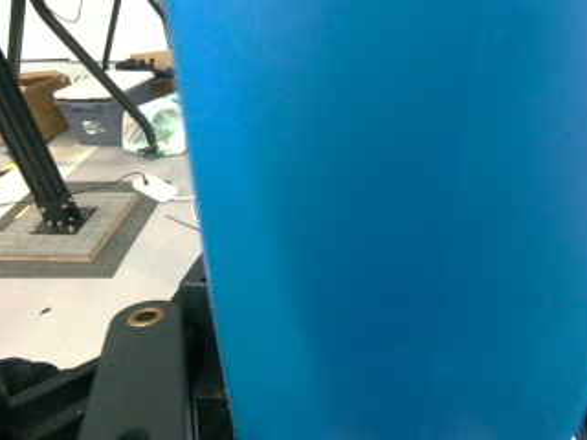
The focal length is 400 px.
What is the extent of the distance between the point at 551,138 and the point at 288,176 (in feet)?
0.095

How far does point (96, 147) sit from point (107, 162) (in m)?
0.249

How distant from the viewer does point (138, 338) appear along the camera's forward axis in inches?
2.96

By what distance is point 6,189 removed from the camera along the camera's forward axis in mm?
2133

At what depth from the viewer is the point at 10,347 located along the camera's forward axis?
1.243m

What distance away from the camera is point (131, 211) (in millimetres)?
1793

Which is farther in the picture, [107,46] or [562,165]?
[107,46]

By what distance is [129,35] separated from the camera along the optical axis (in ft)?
11.358

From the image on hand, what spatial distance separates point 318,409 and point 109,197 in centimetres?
202.3

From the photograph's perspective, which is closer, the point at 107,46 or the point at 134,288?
the point at 134,288

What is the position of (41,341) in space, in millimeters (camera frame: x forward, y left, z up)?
(1247, 745, -363)

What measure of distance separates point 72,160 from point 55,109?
0.610 metres

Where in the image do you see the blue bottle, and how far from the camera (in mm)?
(435,220), 47 mm

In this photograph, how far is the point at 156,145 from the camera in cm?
221.8

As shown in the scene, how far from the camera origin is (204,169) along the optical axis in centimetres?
4.8

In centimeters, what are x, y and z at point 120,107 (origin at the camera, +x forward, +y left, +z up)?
(225.1, 93.7, 61.5)

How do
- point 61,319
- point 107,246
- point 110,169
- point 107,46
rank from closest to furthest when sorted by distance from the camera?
point 61,319
point 107,246
point 110,169
point 107,46

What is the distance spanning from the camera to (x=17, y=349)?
4.053 ft
